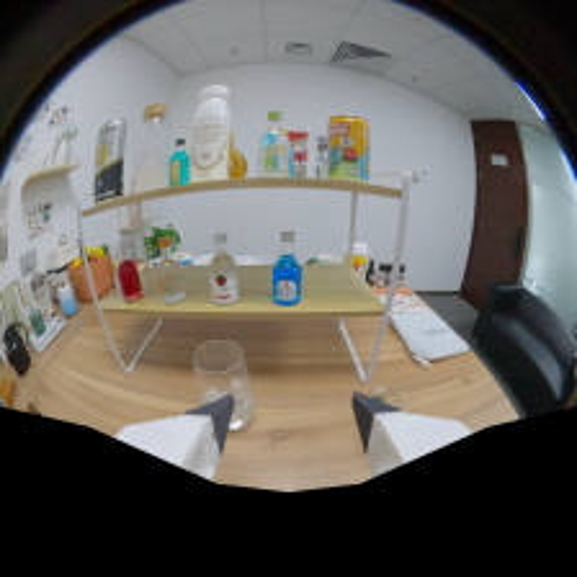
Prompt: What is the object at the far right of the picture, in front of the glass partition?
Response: A black armchair or sofa

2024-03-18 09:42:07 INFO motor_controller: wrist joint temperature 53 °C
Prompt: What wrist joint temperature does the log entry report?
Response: The log entry reports a wrist joint temperature of 53 °C.

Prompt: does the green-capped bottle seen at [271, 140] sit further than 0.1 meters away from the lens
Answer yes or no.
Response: yes

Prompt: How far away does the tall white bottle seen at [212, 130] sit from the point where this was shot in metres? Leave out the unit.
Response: 0.209

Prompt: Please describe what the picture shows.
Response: The picture shows a two-tier shelf of bottles and cans standing on a wooden table in an office-like room, with a clear glass and two gripper jaws in the foreground.

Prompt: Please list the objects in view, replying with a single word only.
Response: Bottles

